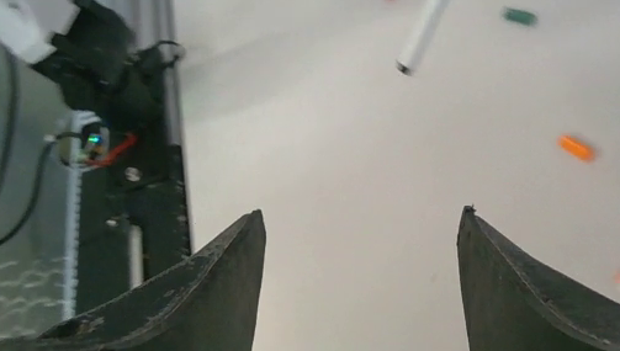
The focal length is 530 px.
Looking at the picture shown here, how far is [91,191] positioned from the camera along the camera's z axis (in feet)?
1.976

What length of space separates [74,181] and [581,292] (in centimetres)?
61.2

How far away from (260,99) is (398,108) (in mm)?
159

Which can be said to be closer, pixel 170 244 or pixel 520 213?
pixel 520 213

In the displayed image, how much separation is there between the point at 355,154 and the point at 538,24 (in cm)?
24.3

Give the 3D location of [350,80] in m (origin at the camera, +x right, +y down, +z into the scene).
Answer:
(0.046, -0.104, 0.579)

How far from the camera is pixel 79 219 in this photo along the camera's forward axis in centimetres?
58.9

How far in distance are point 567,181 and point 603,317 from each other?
0.418 metres

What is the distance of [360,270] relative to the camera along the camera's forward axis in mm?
471

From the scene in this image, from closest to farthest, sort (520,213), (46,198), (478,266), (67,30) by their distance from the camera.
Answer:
(478,266) → (520,213) → (67,30) → (46,198)

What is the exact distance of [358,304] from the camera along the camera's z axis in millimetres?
457

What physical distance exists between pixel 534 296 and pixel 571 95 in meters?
0.468

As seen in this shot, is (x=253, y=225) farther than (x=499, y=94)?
No

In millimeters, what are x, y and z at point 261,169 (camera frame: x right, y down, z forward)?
(-48, -7, 556)

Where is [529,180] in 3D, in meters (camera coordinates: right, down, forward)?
(0.198, 0.005, 0.462)

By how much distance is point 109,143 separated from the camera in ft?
2.020

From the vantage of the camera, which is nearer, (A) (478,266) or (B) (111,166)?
(A) (478,266)

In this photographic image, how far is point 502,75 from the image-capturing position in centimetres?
52.4

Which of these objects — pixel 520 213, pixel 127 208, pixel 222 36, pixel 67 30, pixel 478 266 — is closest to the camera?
pixel 478 266

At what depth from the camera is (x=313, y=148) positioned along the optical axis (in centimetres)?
54.9

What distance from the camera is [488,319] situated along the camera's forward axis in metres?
0.109

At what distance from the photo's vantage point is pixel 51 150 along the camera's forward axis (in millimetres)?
651

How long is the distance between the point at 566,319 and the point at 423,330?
14.66 inches
